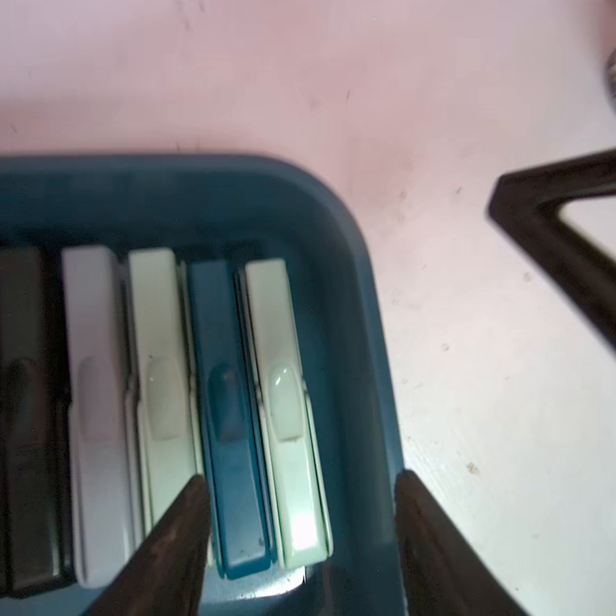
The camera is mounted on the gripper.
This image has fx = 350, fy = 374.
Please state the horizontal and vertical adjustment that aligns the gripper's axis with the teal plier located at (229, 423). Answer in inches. 1.3 in left; 1.5 in down.
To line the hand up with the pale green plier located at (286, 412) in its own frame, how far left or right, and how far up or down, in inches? 0.2 in left; 1.5 in down.
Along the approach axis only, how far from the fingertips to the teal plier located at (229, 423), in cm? 6.2 cm.
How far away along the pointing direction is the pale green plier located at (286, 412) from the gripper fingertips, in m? 0.068 m.
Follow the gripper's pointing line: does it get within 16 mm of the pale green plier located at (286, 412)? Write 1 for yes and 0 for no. 0
